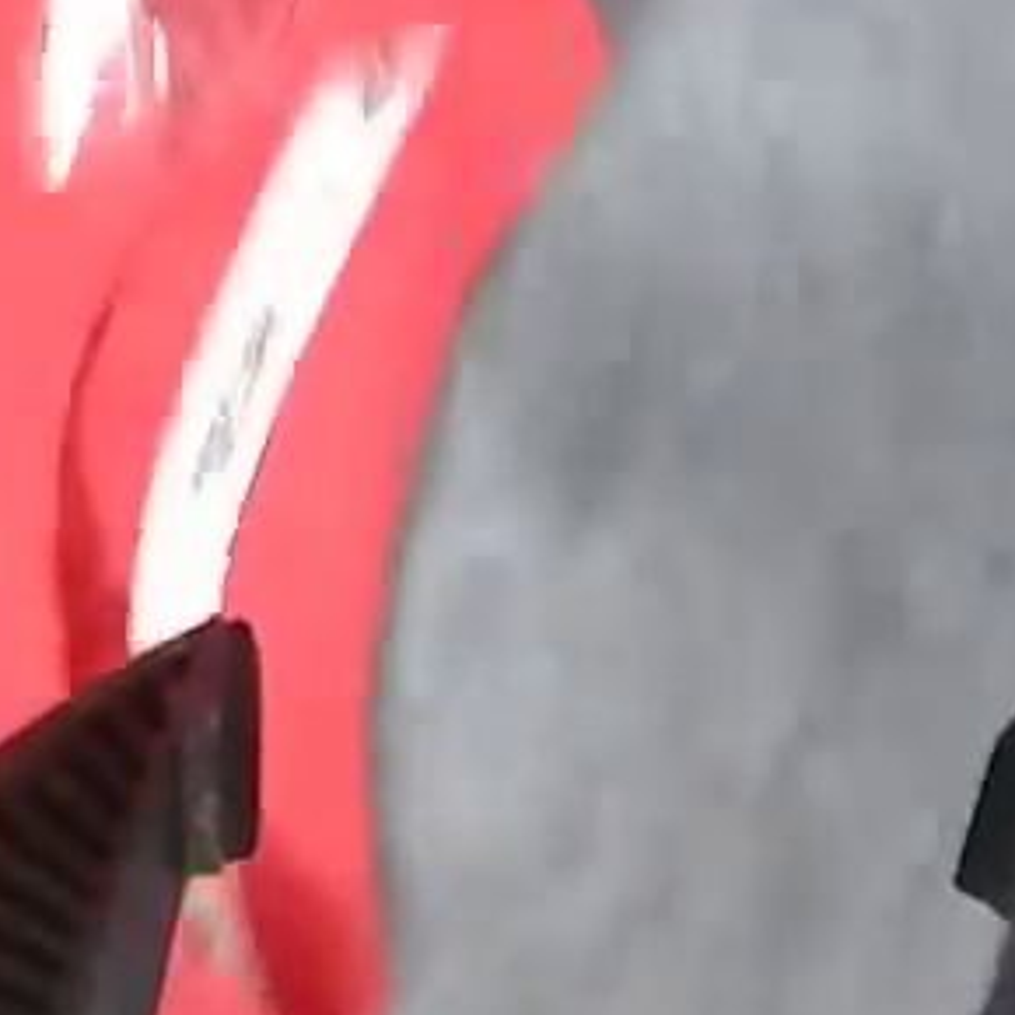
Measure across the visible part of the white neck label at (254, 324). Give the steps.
Physical span: about 1.2 cm
Opposite edges: (212, 308), (306, 346)
Span in pixels = sqrt((306 - 212)^2 + (346 - 308)^2) = 101 px
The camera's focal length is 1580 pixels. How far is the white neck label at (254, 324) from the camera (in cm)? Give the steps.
Distance from the camera = focal length * physical span / span in pixels = 1580 * 1.2 / 101 = 18.8 cm
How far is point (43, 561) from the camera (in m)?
0.19
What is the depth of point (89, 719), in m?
0.12
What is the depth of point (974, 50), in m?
0.19
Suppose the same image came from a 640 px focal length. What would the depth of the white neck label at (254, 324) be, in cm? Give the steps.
Distance from the camera = focal length * physical span / span in pixels = 640 * 1.2 / 101 = 7.6 cm
